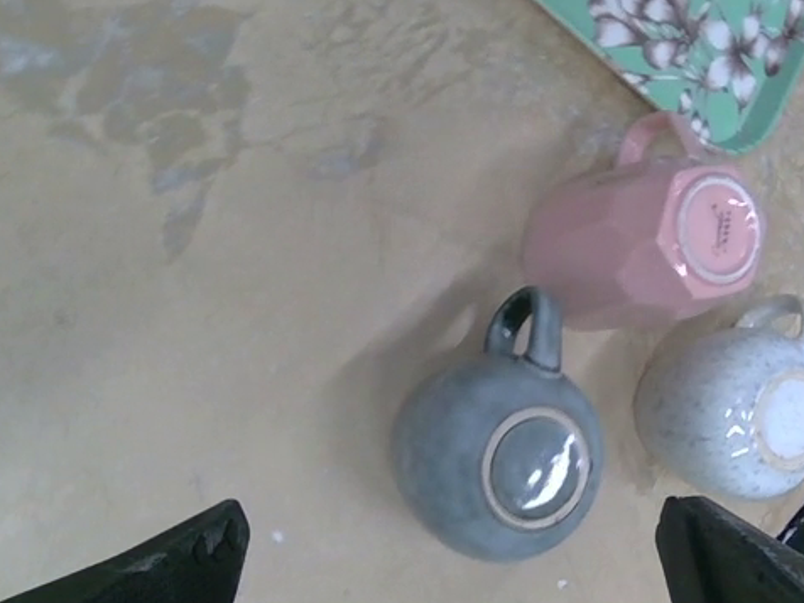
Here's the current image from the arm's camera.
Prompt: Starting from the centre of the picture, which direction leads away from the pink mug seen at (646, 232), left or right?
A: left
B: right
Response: A

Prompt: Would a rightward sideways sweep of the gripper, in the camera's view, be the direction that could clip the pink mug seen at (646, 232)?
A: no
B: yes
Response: B

